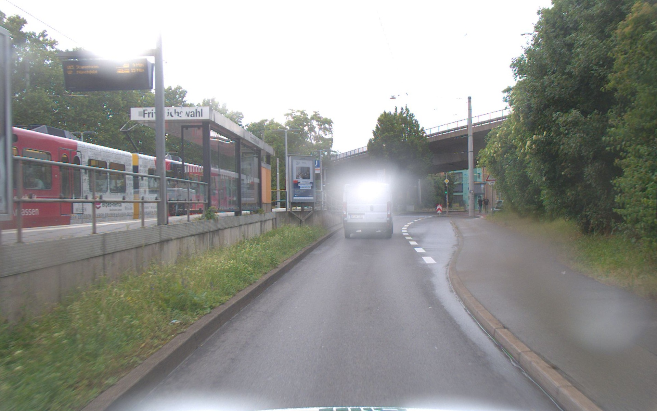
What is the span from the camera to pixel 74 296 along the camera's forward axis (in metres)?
6.62

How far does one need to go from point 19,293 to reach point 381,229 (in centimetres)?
1759

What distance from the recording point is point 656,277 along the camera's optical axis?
803 cm

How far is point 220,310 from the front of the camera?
23.1 ft

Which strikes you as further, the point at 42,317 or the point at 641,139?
the point at 641,139

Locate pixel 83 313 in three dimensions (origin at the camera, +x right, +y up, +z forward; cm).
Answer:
(-242, -102, 534)

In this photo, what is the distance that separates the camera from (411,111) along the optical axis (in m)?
68.9

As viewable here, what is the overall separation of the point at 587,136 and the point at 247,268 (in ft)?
27.5

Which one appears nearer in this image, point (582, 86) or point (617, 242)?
point (617, 242)

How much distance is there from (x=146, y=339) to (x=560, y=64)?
1155 centimetres

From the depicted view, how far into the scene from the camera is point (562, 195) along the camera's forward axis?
608 inches

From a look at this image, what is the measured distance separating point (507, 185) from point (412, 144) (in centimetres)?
3423

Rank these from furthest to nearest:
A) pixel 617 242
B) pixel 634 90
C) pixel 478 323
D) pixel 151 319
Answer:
1. pixel 617 242
2. pixel 634 90
3. pixel 478 323
4. pixel 151 319

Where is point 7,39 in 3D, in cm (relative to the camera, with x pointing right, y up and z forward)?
(-328, 156, 556)

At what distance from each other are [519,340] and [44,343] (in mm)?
4642

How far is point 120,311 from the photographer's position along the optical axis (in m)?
6.01

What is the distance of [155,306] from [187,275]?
3.75 ft

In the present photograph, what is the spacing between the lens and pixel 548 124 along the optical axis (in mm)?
14348

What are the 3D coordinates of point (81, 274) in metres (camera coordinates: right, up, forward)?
(-3.17, -0.87, 6.96)

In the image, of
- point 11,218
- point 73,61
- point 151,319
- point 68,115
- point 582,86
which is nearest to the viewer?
point 11,218

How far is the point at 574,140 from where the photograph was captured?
1299 centimetres

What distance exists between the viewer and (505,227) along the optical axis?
25566mm
